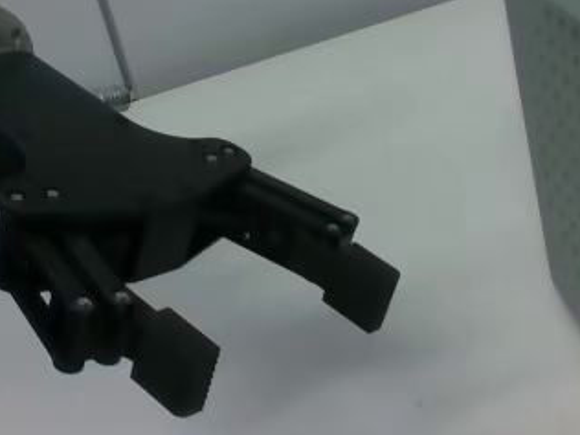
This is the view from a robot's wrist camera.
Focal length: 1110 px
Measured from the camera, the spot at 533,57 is 38.4 cm away.
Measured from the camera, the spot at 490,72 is 64.5 cm away.
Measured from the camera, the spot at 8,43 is 37.0 cm away.
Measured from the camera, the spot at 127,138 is 33.5 cm away.
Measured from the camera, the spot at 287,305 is 49.8 cm away.
